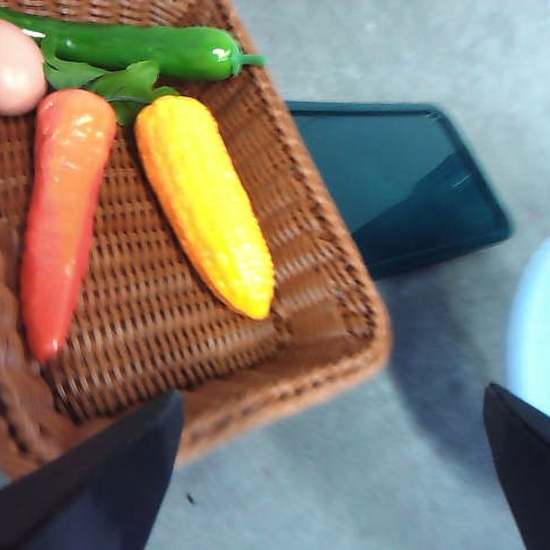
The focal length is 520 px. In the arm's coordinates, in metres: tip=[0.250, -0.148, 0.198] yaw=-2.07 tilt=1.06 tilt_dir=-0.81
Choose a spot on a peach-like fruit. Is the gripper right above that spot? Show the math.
Peach-like fruit: at (0, 64)
Where the gripper would land: (164, 531)
Offset right in the image ≈ -0.134 m
Offset up in the image ≈ 0.193 m
Image right, in the arm's axes = (cos(yaw), sin(yaw)) = (cos(-2.07), sin(-2.07)) = (-0.479, -0.878)
Image up, in the arm's axes = (-sin(yaw), cos(yaw)) = (0.878, -0.479)
Move = offset right · image right + offset up · image up = -0.134 · (-0.479, -0.878) + 0.193 · (0.878, -0.479) = (0.234, 0.025) m
Target = tip + move = (0.250, -0.148) + (0.234, 0.025) = (0.484, -0.123) m
Length of the move = √(0.234² + 0.025²) = 0.235 m
Lined up (within 0.02 m)? 0.235 ≥ 0.02, so no
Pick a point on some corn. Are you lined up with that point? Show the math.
Corn: at (207, 205)
Where the gripper would land: (164, 531)
Offset right in the image ≈ -0.020 m (measured parallel to the ground, though from here the point appears right of the landing spot)
Offset up in the image ≈ 0.149 m
Image right, in the arm's axes = (cos(yaw), sin(yaw)) = (cos(-2.07), sin(-2.07)) = (-0.479, -0.878)
Image up, in the arm's axes = (-sin(yaw), cos(yaw)) = (0.878, -0.479)
Move = offset right · image right + offset up · image up = -0.020 · (-0.479, -0.878) + 0.149 · (0.878, -0.479) = (0.140, -0.054) m
Target = tip + move = (0.250, -0.148) + (0.140, -0.054) = (0.390, -0.202) m
Length of the move = √(0.140² + (-0.054)²) = 0.150 m
Lined up (within 0.02 m)? 0.150 ≥ 0.02, so no
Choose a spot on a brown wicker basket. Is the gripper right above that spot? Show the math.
Brown wicker basket: at (328, 297)
Where the gripper would land: (164, 531)
Offset right in the image ≈ 0.062 m
Offset up in the image ≈ 0.123 m
Image right, in the arm's axes = (cos(yaw), sin(yaw)) = (cos(-2.07), sin(-2.07)) = (-0.479, -0.878)
Image up, in the arm's axes = (-sin(yaw), cos(yaw)) = (0.878, -0.479)
Move = offset right · image right + offset up · image up = 0.062 · (-0.479, -0.878) + 0.123 · (0.878, -0.479) = (0.078, -0.113) m
Target = tip + move = (0.250, -0.148) + (0.078, -0.113) = (0.328, -0.261) m
Length of the move = √(0.078² + (-0.113)²) = 0.137 m
Lined up (within 0.02 m)? 0.137 ≥ 0.02, so no
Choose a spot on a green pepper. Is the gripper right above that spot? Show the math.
Green pepper: at (144, 46)
Where the gripper would land: (164, 531)
Offset right in the image ≈ -0.074 m
Offset up in the image ≈ 0.249 m
Image right, in the arm's axes = (cos(yaw), sin(yaw)) = (cos(-2.07), sin(-2.07)) = (-0.479, -0.878)
Image up, in the arm's axes = (-sin(yaw), cos(yaw)) = (0.878, -0.479)
Move = offset right · image right + offset up · image up = -0.074 · (-0.479, -0.878) + 0.249 · (0.878, -0.479) = (0.254, -0.054) m
Target = tip + move = (0.250, -0.148) + (0.254, -0.054) = (0.504, -0.202) m
Length of the move = √(0.254² + (-0.054)²) = 0.260 m
Lined up (within 0.02 m)? 0.260 ≥ 0.02, so no
